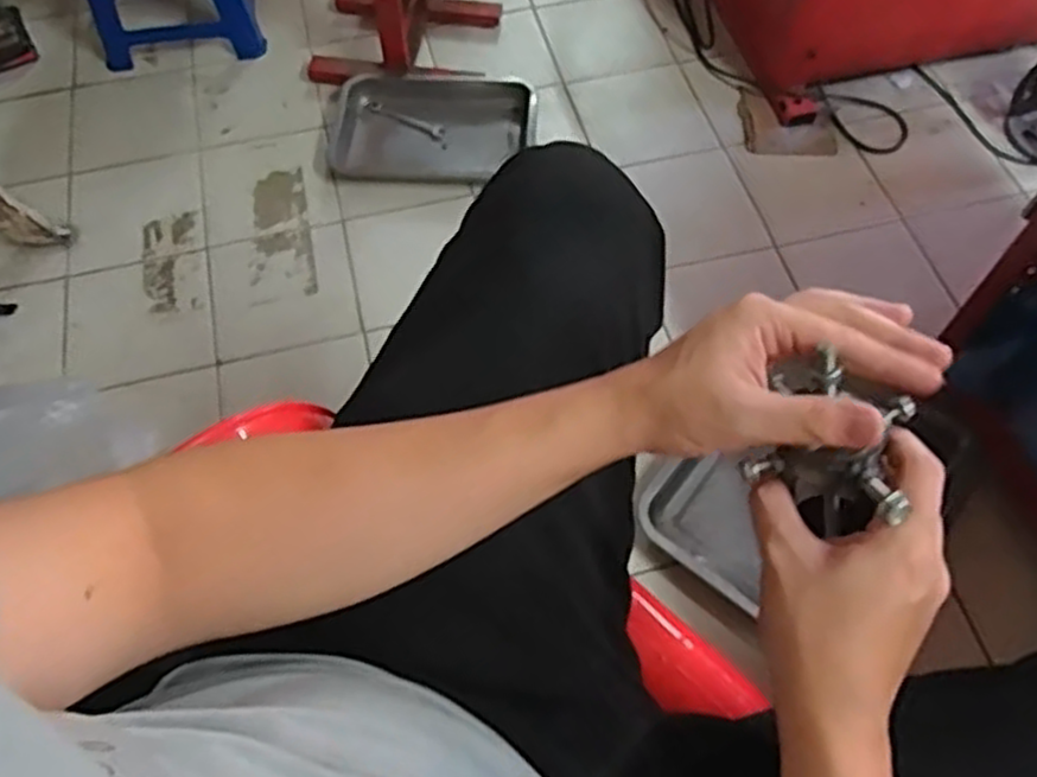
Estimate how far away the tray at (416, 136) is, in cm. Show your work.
Edges: (325, 125), (530, 132)
Physical size ≈ 32.3 cm
Apparent size = √((530 − 325)² + (132 − 125)²) = 205 px
Focal length ≈ 850 px
Depth = focal length × physical size / apparent size = 850 × 32.3 / 205 = 133.9 cm
